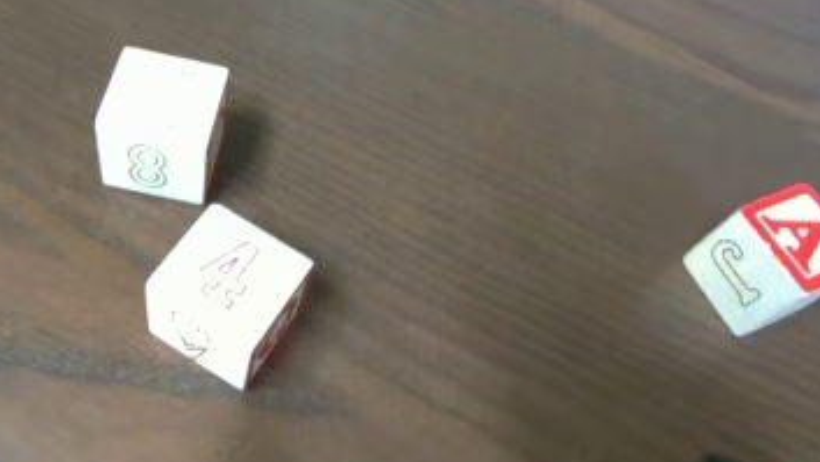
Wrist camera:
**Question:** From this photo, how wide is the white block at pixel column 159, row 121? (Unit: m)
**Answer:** ~0.032 meters

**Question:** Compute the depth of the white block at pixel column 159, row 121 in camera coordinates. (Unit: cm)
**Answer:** ~19.6 centimeters

